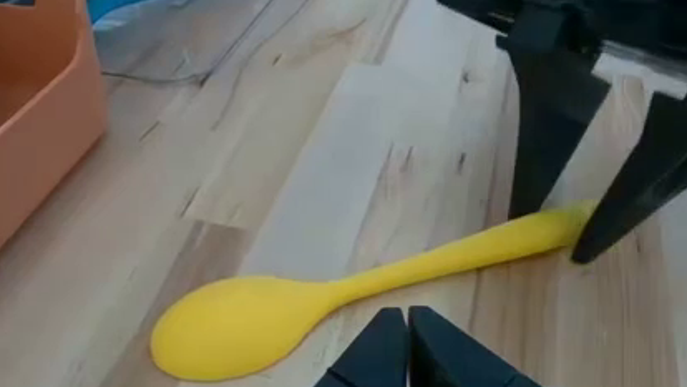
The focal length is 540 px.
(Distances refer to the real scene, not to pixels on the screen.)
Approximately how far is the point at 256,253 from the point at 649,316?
6.41 inches

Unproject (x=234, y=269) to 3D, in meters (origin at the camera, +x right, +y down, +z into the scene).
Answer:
(-0.046, 0.033, 0.228)

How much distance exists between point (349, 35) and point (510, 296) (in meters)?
0.220

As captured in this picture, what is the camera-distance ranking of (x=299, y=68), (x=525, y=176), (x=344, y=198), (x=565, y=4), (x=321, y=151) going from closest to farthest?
(x=565, y=4)
(x=525, y=176)
(x=344, y=198)
(x=321, y=151)
(x=299, y=68)

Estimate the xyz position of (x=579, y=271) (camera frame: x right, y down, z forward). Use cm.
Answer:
(10.0, 3.3, 22.1)

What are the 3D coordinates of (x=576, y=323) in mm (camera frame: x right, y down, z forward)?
(91, 50, 203)

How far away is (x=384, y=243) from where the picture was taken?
236 millimetres

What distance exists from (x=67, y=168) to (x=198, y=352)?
129 millimetres

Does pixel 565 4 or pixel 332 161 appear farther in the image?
pixel 332 161

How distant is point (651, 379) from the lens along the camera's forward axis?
185 millimetres

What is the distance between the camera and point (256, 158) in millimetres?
279

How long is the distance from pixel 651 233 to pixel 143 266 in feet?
0.735

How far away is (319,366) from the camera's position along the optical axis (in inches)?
7.65

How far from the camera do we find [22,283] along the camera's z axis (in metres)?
0.227

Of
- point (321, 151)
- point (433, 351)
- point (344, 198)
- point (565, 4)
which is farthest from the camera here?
point (321, 151)

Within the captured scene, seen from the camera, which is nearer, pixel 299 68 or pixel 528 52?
pixel 528 52

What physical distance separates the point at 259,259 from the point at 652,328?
0.161m

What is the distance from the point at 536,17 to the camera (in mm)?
218

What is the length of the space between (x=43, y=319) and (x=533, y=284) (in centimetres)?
19.8

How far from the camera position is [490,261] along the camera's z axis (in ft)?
0.731

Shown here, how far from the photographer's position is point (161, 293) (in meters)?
0.221

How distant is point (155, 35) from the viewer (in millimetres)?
373

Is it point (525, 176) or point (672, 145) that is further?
point (525, 176)
